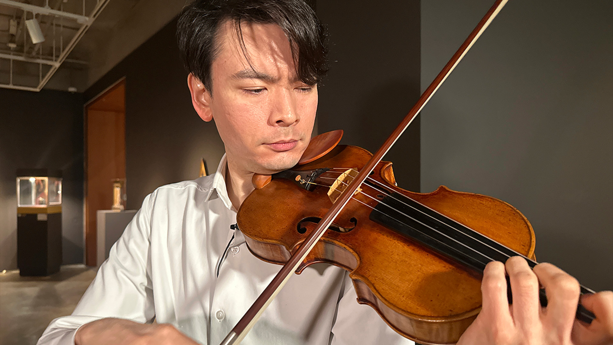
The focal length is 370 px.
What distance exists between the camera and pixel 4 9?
456 centimetres

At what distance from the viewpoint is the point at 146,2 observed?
4238mm

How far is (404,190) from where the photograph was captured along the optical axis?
2.37ft

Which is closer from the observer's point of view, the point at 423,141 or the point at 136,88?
the point at 423,141

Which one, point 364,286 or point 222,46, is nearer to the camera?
point 364,286

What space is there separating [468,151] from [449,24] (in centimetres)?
44

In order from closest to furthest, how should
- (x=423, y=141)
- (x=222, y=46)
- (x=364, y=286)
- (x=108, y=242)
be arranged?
(x=364, y=286) < (x=222, y=46) < (x=423, y=141) < (x=108, y=242)

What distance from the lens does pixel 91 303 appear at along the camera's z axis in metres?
0.90

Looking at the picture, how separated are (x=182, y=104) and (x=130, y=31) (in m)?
2.12

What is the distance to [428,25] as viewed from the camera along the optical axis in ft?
4.01

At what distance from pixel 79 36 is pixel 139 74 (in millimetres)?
780

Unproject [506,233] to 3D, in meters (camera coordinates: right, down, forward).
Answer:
(0.29, 0.09, 0.54)

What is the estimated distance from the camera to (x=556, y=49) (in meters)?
1.30

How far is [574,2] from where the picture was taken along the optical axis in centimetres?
132

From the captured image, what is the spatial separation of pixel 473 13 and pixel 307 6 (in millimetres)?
683

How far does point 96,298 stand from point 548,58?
1592mm

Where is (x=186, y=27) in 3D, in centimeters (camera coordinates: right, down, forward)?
(-31, -37, 94)

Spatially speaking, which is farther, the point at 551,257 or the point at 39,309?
the point at 39,309

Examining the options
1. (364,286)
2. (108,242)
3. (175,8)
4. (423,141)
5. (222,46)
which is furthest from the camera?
(108,242)

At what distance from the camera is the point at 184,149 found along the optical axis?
3.46m

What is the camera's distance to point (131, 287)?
0.97 metres

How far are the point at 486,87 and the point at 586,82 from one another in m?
0.38

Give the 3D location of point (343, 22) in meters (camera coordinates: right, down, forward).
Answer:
(0.16, -0.65, 1.59)
